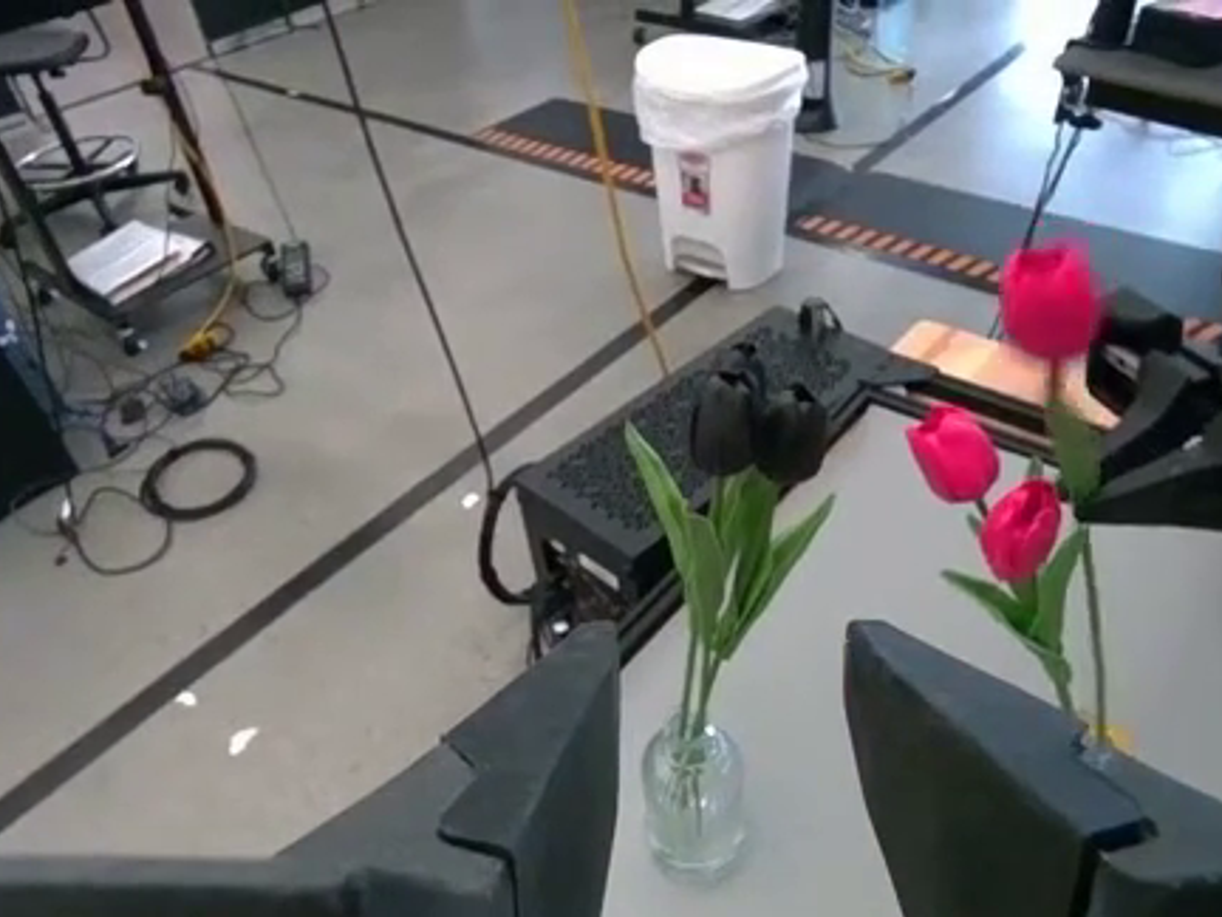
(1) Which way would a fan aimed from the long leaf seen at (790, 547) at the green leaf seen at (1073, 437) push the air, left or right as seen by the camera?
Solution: right
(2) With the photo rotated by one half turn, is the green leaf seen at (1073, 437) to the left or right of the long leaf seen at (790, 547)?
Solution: left
